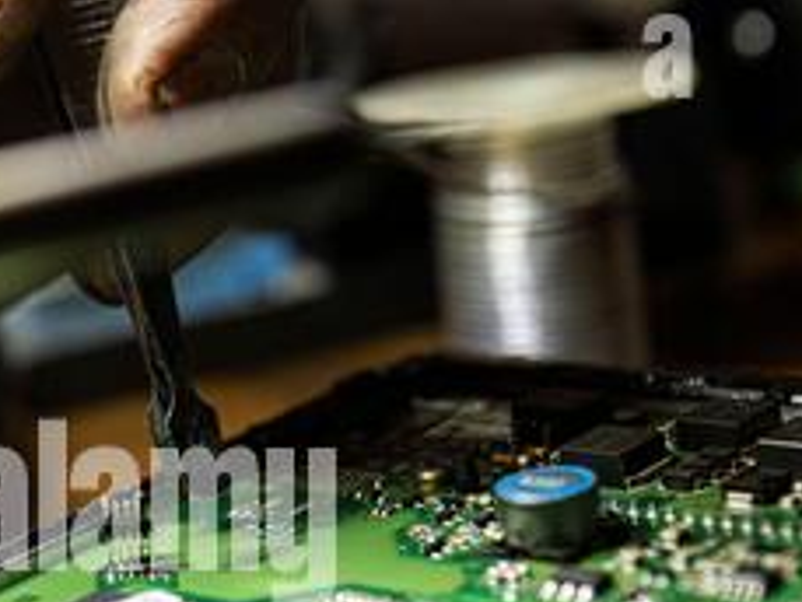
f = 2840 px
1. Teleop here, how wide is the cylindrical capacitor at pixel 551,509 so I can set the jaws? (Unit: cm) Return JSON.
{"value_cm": 1.1}
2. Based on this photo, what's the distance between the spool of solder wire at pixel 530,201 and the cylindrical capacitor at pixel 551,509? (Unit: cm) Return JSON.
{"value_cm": 16.1}
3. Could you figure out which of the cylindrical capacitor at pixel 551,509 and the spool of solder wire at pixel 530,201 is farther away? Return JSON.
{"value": "spool of solder wire"}
